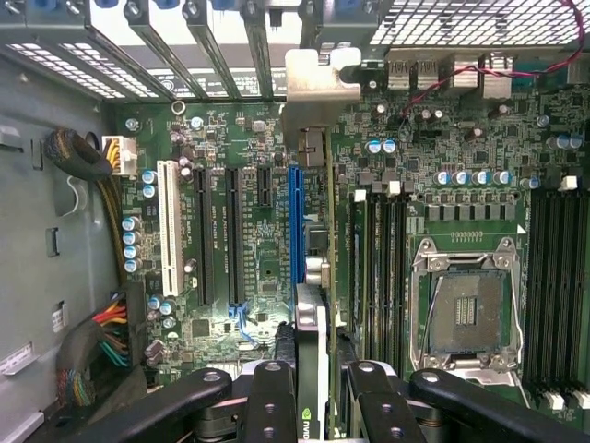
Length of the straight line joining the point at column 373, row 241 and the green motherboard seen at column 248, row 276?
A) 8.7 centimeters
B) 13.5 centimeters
A
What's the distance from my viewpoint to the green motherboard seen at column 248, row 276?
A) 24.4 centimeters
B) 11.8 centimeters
A
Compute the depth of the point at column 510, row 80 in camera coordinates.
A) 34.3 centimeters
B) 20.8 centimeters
B
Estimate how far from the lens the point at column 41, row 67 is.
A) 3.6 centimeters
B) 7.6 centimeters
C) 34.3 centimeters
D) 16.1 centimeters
D
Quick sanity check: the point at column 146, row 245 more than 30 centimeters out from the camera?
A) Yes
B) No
B
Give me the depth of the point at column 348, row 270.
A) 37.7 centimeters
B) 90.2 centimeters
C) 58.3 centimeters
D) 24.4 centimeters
D
